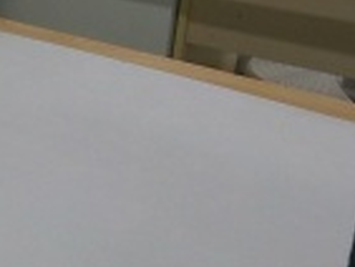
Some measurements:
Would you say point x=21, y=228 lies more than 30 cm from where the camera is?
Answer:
nope
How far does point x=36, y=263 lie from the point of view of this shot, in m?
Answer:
I'd estimate 0.230 m.
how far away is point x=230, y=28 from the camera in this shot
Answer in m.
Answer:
The depth is 1.559 m.
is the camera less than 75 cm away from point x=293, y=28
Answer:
nope
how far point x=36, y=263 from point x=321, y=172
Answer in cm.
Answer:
Close to 18.3 cm.
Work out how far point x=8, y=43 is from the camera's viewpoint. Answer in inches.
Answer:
I'd estimate 19.3 in.
